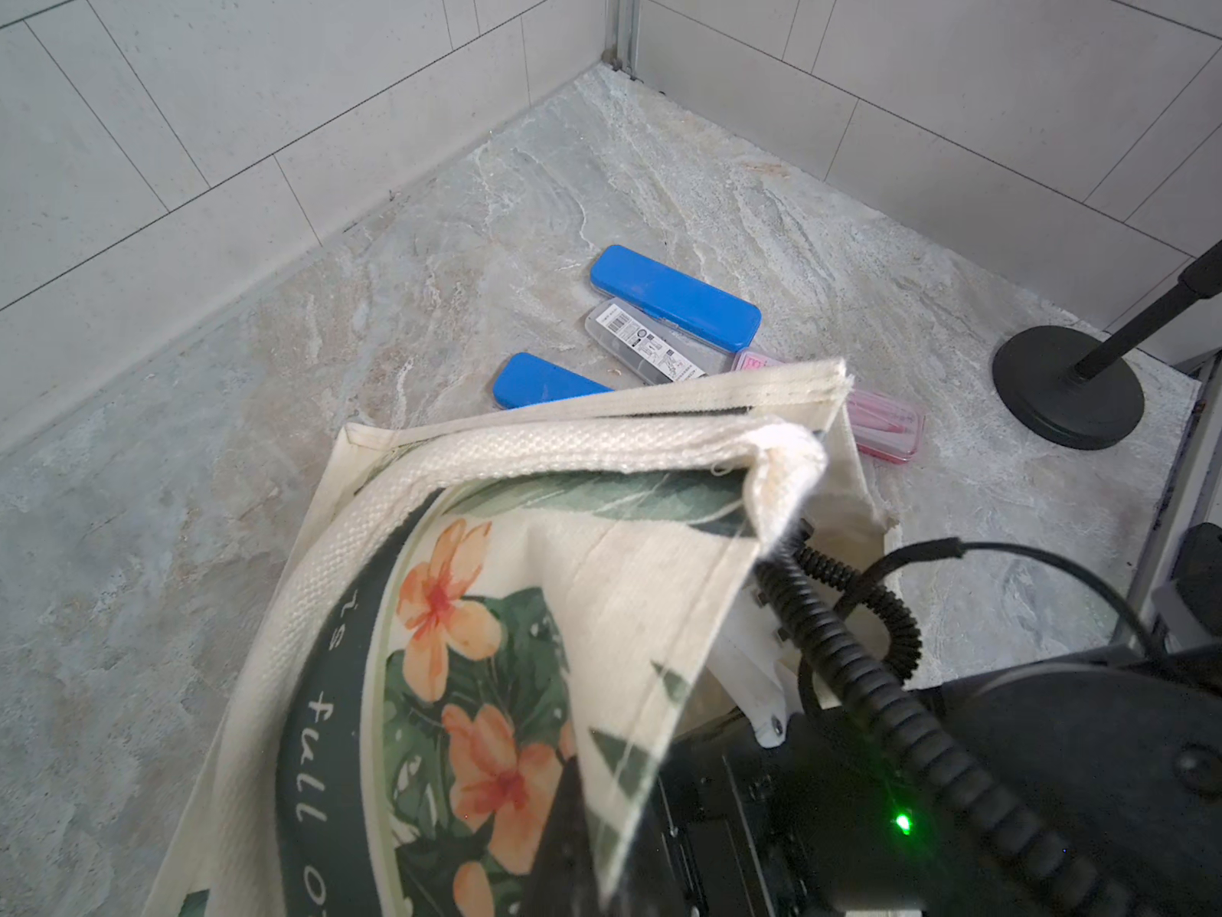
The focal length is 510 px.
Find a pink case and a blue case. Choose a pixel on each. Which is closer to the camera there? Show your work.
Pink case: pixel (886, 424), depth ≈ 41.6 cm
Blue case: pixel (671, 296), depth ≈ 46.6 cm
Comparison: 41.6 < 46.6
Answer: pink case
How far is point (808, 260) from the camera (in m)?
0.506
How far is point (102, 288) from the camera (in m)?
0.404
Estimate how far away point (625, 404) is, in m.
0.148
